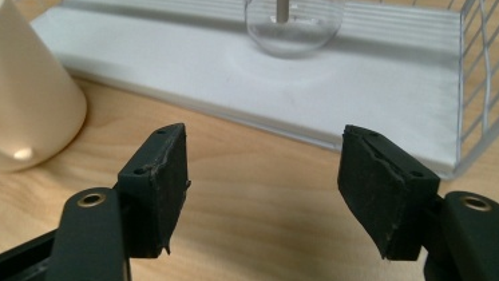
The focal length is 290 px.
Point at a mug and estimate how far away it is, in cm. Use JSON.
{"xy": [3, 82], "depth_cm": 15.9}
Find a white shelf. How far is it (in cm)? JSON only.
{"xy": [371, 90], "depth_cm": 18.5}
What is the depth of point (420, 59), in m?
0.197
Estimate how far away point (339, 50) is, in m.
0.213
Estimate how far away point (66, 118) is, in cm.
20.1
